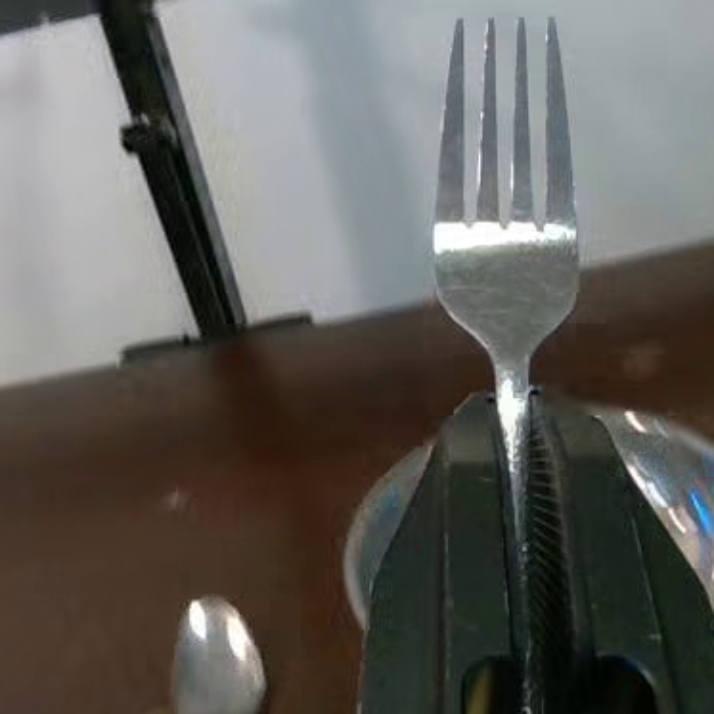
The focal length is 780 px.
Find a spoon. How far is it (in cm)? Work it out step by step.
Location: (217, 672)
Edge pixels: (172, 686), (262, 692)
Apparent size = sqrt((262 - 172)^2 + (692 - 686)^2) = 90 px
True size ≈ 3.6 cm
Depth = focal length * true size / apparent size = 780 * 3.6 / 90 = 31.2 cm
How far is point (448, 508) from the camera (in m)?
0.08
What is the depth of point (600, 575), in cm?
7.2
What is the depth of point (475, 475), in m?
0.08
